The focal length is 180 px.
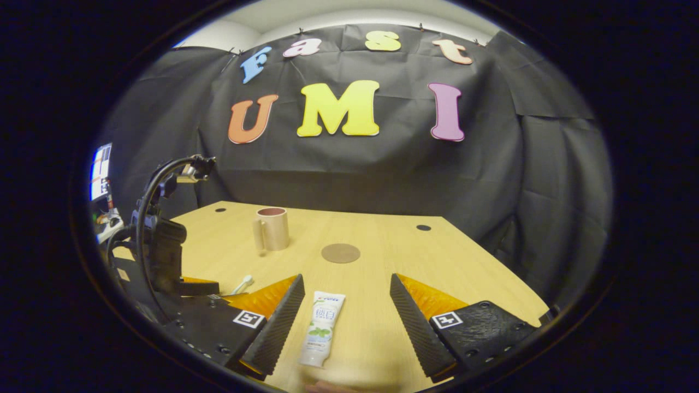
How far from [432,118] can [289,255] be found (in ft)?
2.387

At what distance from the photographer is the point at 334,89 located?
0.641 meters

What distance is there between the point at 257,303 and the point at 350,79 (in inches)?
35.12

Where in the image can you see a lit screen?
[100,170]

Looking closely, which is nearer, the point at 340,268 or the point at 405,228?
the point at 340,268

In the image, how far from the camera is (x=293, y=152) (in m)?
0.698

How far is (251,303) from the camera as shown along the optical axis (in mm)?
83

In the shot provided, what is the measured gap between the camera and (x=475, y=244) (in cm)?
42.1

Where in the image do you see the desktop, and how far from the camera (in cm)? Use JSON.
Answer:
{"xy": [436, 262], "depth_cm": 35.6}

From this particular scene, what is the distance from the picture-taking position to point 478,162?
57.5 centimetres

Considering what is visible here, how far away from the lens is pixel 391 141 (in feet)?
2.081

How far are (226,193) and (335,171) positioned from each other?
63.5 centimetres

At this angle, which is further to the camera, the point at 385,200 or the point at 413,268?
the point at 385,200

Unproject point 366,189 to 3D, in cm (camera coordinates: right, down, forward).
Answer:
(6.1, -5.5, 69.3)

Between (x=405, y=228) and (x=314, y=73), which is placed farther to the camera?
(x=314, y=73)

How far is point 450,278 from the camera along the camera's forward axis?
0.954 ft

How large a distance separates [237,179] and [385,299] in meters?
0.873

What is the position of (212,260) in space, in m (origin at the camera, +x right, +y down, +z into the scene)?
(-0.327, 0.156, 0.291)

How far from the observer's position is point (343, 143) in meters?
0.670
